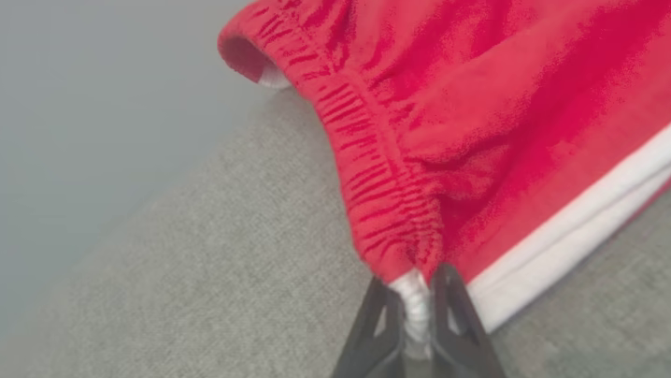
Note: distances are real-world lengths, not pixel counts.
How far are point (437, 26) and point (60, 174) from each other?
40.3 cm

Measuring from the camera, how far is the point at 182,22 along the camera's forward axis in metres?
0.43

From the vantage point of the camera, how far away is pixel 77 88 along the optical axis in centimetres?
41.5

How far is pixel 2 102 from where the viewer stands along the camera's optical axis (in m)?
0.39

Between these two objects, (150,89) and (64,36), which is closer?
(64,36)

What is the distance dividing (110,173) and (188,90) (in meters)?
0.10

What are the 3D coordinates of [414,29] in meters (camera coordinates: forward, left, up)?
(0.134, -0.023, 0.045)

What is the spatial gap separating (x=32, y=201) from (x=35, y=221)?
2.0cm

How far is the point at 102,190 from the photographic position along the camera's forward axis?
46.7cm

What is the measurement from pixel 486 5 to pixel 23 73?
0.37 metres

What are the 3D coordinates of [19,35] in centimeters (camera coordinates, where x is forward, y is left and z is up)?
(37.6, 21.9, 10.6)

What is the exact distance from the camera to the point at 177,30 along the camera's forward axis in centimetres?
43.2

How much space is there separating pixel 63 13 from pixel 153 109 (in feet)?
0.32

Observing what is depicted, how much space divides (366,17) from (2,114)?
36.0 cm

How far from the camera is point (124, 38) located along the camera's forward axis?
41.4 cm

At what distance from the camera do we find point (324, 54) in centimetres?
13.7

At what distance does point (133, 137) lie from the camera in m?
0.46

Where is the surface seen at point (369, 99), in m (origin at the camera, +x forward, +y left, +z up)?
(0.129, -0.010, 0.024)

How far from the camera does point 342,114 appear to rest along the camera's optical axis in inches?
5.02
